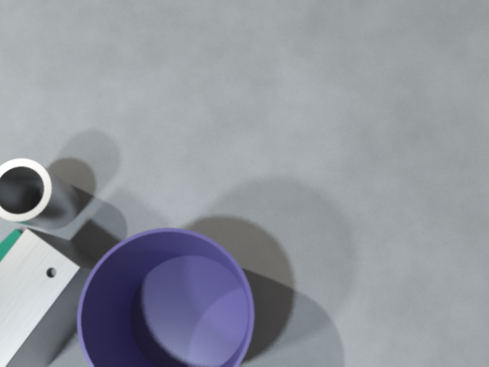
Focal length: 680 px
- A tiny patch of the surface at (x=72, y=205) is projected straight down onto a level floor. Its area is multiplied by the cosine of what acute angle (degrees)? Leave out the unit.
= 87
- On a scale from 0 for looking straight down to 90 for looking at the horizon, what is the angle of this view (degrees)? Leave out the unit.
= 11
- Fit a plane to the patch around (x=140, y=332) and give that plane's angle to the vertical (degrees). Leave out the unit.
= 90
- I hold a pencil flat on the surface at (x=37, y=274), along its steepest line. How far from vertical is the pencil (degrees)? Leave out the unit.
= 90
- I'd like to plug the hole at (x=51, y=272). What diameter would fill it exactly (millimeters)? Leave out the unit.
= 5
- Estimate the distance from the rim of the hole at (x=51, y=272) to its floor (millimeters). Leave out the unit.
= 5
